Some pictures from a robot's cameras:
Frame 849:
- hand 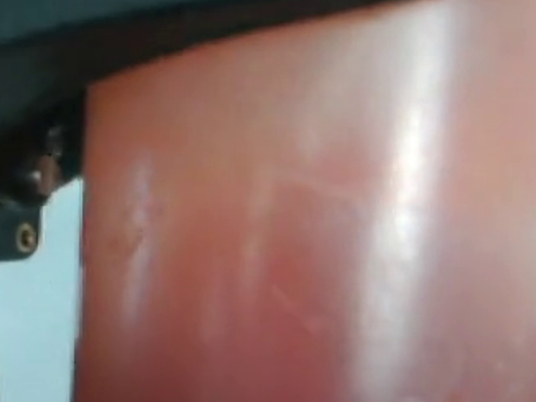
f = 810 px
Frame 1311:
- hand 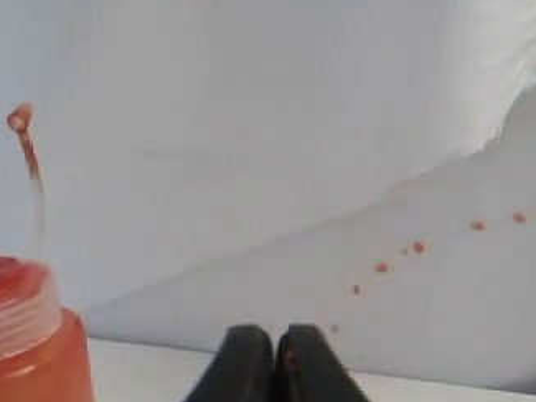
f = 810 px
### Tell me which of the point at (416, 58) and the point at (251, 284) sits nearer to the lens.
Going with the point at (416, 58).

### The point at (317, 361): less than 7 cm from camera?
Nope

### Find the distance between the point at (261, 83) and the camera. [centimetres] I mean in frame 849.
It's roughly 9.0 cm from the lens.

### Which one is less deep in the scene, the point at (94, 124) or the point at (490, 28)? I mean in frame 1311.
The nearer one is the point at (490, 28).

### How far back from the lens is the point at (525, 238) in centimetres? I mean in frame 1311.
Approximately 49.2 cm.

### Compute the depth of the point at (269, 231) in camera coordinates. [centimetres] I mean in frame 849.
It's about 8.9 cm away.

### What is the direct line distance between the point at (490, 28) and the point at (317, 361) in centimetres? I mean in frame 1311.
My estimate is 32.9 cm.

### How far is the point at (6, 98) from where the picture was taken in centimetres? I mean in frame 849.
It's 9.5 cm away.

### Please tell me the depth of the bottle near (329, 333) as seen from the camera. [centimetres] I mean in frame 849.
8.8 cm from the camera.

